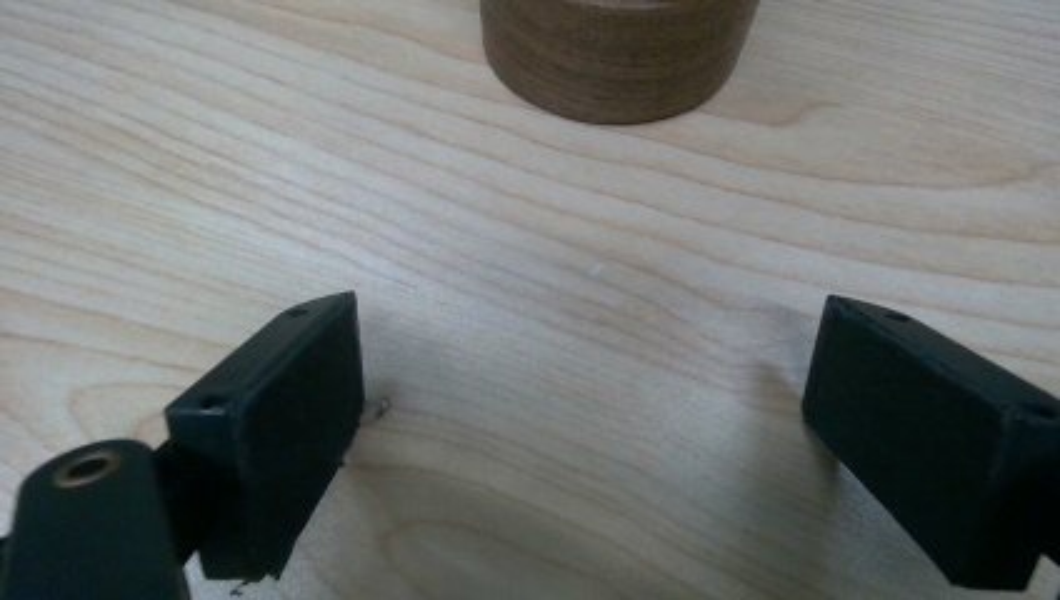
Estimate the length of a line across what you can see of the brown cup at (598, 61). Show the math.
Actual span: about 6.0 cm
Opposite edges: (491, 61), (736, 61)
Span in pixels = 736 - 491 = 245 px
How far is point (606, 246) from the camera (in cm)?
11.7
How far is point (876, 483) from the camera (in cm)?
7.6
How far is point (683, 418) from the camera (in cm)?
10.0
